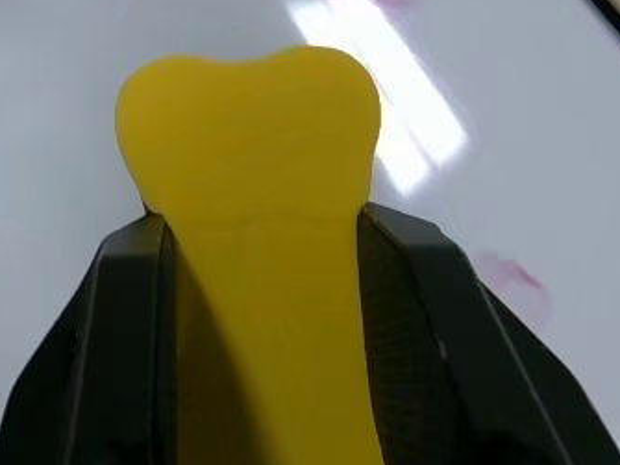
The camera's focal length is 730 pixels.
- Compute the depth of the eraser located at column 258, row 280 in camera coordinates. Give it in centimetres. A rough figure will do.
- 10 centimetres or so.
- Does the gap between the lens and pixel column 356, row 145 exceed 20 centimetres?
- No.
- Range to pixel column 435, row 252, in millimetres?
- About 83 millimetres.
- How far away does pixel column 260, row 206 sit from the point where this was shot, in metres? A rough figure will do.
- 0.10 metres.
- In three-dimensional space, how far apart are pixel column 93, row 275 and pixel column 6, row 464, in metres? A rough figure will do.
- 0.02 metres
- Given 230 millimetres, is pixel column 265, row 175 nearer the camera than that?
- Yes.
